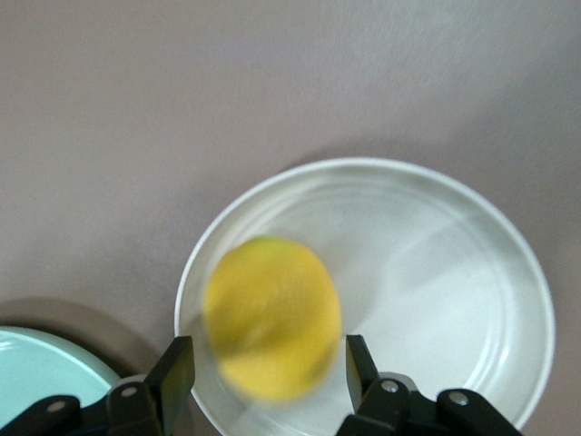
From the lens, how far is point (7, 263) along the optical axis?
24.0 cm

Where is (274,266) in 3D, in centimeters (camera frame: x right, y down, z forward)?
(-1.0, 2.5, 18.7)

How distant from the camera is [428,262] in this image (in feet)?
0.628

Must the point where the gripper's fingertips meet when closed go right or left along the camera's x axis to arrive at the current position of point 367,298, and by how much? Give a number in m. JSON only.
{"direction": "right", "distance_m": 0.053}

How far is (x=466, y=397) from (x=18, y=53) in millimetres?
277

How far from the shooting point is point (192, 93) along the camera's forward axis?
0.645ft

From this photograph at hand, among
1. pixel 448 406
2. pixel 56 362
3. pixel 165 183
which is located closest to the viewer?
pixel 448 406

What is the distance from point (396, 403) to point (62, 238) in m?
0.225

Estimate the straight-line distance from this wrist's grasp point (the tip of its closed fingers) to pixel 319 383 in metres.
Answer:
0.052

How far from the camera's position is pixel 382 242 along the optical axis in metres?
0.189

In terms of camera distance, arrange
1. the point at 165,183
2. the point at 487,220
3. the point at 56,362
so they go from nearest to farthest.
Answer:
the point at 487,220
the point at 165,183
the point at 56,362

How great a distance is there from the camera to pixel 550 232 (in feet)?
0.618

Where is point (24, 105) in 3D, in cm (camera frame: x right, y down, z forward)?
(-16.2, -6.9, 21.1)

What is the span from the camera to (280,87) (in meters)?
0.190

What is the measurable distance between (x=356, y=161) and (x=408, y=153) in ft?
0.100

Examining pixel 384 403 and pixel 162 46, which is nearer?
pixel 384 403

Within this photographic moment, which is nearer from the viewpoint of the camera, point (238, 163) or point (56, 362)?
point (238, 163)

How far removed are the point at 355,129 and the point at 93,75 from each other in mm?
153

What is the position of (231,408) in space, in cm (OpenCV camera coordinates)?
(-3.7, 11.4, 21.0)

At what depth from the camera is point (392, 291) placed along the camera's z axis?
19.2cm

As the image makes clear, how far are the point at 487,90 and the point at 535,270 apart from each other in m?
0.097

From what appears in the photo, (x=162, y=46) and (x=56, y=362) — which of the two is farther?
(x=56, y=362)

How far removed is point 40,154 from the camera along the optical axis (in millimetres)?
217

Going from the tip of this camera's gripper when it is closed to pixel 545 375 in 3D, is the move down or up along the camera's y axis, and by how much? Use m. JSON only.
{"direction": "down", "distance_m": 0.024}

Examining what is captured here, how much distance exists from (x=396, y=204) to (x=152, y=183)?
0.143m

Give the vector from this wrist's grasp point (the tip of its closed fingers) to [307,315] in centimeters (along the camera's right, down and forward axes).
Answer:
(1.9, -0.8, 2.4)

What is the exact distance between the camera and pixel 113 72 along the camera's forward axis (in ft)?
0.654
